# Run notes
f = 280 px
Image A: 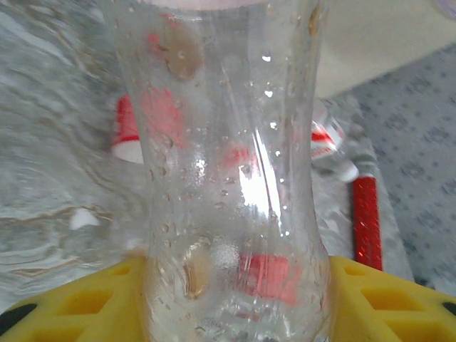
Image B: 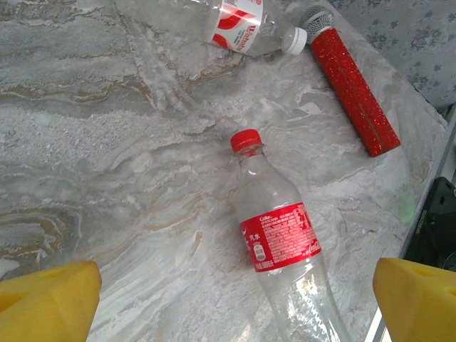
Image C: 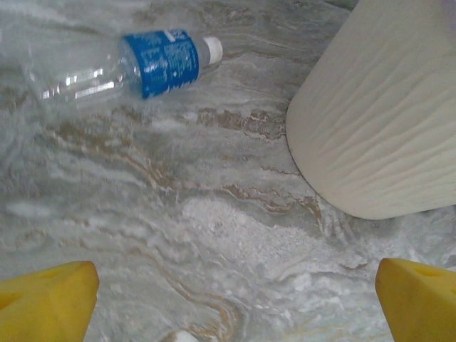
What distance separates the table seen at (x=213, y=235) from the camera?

Around 28.8 cm.

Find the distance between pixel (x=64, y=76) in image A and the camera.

Pixel (x=64, y=76) in image A sits about 26.1 cm away.

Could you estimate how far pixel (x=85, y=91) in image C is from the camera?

About 26.9 cm.

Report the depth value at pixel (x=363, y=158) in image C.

Its depth is about 25.8 cm.

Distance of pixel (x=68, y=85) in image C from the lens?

Depth: 25.4 cm.

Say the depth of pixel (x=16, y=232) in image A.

Maybe 21.2 cm.

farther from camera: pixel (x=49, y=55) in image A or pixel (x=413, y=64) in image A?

It would be pixel (x=413, y=64) in image A.

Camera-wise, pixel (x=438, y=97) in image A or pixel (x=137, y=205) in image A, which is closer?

Going with pixel (x=137, y=205) in image A.

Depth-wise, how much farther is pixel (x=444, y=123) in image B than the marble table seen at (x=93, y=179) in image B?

Just about 24.3 cm.

